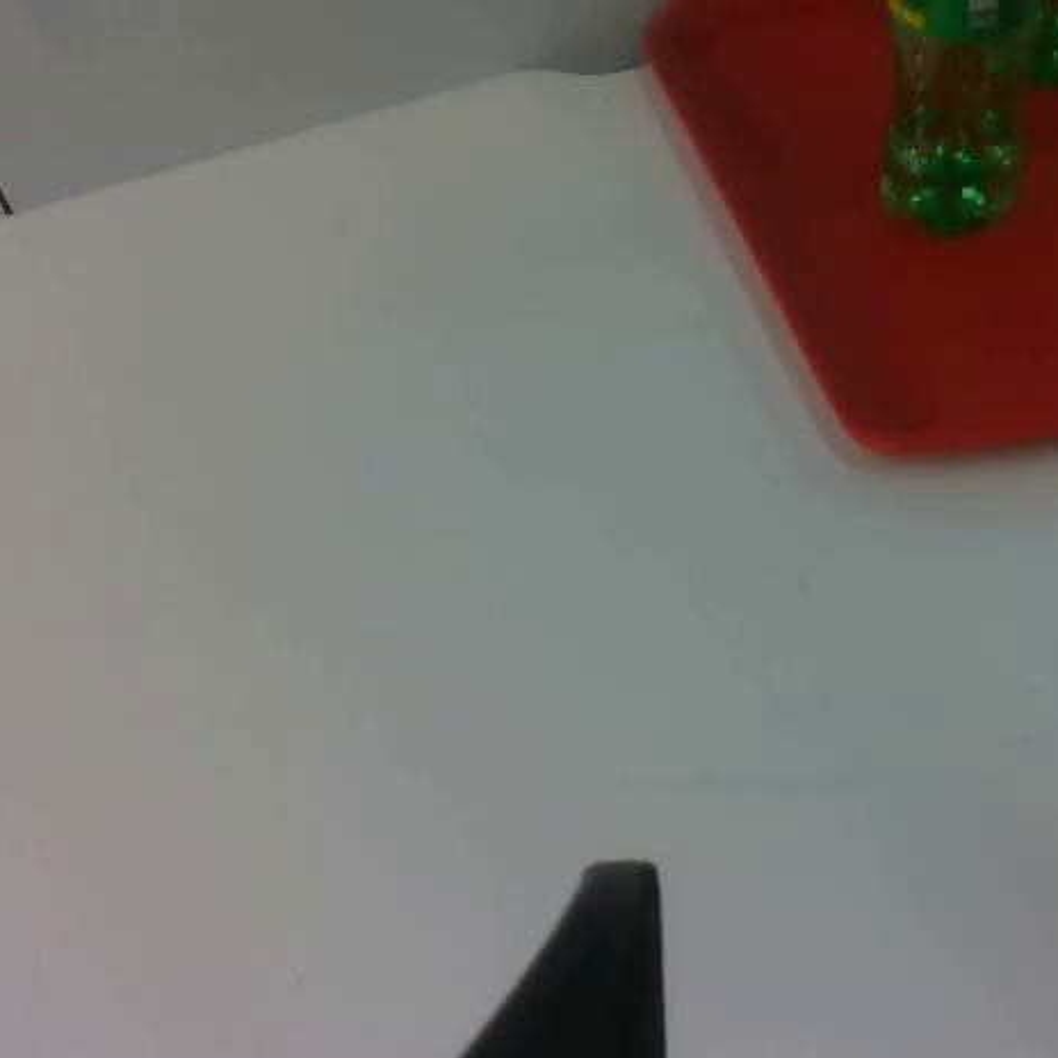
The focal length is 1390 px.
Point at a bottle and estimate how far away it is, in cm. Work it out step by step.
Location: (958, 51)
Opposite edges: (894, 113), (1019, 119)
Apparent span = sqrt((1019 - 894)^2 + (119 - 113)^2) = 125 px
True span: about 5.3 cm
Distance from the camera = focal length * true span / apparent span = 1390 * 5.3 / 125 = 58.9 cm
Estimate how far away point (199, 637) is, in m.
0.51
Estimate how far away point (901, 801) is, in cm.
44.9
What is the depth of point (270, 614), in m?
0.52
